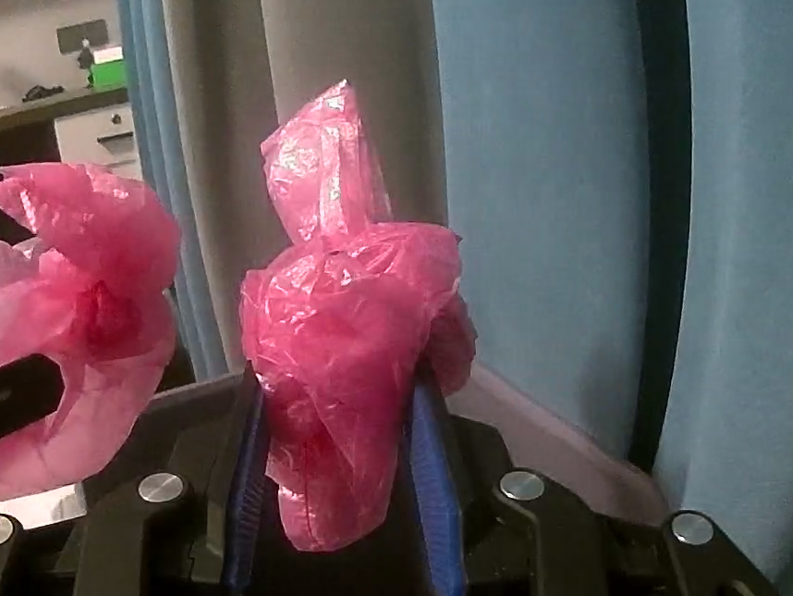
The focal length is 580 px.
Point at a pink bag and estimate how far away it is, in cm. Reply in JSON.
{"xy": [338, 323], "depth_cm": 11.2}
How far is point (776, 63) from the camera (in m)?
0.112
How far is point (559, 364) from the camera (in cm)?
26.3
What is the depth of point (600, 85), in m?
0.200
